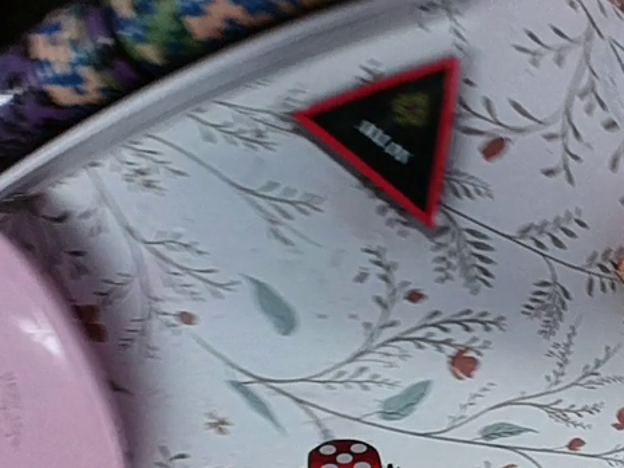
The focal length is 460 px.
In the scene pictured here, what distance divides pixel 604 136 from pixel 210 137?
0.150 meters

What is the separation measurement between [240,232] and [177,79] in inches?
2.35

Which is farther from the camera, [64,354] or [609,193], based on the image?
[64,354]

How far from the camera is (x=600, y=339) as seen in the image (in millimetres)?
151

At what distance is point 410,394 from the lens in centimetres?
16.1

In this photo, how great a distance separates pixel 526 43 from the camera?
0.149 meters

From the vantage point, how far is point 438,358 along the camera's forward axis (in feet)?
0.522

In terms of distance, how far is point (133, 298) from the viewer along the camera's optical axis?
0.567ft

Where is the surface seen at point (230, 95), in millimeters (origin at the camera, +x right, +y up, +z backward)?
(-30, 51, -164)

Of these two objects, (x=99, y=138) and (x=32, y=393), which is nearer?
(x=99, y=138)

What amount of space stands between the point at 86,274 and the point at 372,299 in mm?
117

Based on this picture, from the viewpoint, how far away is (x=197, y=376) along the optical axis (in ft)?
0.561

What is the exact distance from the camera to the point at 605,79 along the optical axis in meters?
0.145

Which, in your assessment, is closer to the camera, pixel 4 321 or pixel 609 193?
pixel 609 193

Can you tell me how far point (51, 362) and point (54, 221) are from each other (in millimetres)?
61

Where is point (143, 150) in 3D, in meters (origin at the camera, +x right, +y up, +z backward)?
(-0.066, 0.033, -0.169)

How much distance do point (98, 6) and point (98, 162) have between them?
68 mm

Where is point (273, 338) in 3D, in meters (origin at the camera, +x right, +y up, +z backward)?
(-0.014, -0.039, -0.166)

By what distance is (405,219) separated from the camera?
6.23 inches

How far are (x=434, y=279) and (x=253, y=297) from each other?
0.217ft

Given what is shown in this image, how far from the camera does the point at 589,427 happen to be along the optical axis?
0.153 meters
